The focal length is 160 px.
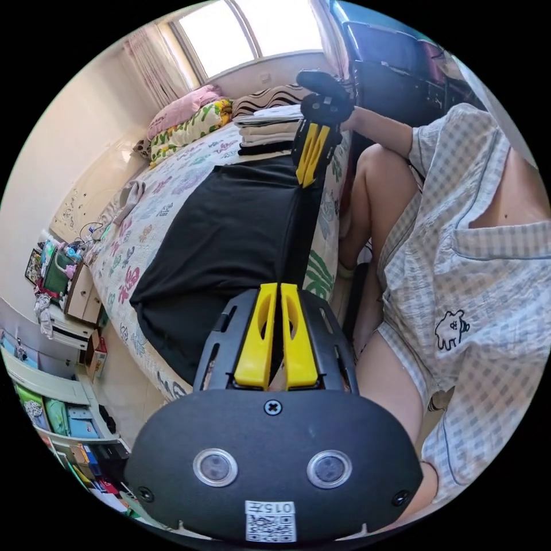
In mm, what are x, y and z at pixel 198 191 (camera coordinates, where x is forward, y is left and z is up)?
(365, 215, 238)

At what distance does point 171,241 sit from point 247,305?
1.035 ft

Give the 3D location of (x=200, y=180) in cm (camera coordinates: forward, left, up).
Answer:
(44.2, 26.1, 33.5)

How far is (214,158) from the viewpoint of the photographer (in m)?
0.506

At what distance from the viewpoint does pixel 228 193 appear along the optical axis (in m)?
0.327

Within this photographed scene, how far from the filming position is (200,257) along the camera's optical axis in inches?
10.40

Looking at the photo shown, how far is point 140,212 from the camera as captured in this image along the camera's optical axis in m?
0.512

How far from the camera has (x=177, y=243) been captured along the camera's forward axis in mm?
298

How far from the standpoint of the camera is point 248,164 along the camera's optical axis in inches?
15.07

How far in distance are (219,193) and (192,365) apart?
0.354 meters

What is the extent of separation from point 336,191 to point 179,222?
441mm

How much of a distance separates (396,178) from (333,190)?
18.2cm

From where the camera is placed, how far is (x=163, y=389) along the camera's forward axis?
194mm

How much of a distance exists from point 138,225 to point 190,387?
2.039ft

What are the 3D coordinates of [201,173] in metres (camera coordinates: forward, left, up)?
(0.468, 0.276, 0.389)

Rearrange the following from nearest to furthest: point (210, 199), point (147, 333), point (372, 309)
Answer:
point (147, 333) < point (210, 199) < point (372, 309)

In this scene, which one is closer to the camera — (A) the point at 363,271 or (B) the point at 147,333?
(B) the point at 147,333

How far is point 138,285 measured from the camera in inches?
11.05

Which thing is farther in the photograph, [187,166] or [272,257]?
[187,166]

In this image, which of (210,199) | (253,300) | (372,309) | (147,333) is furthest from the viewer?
(372,309)

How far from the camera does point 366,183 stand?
374 mm
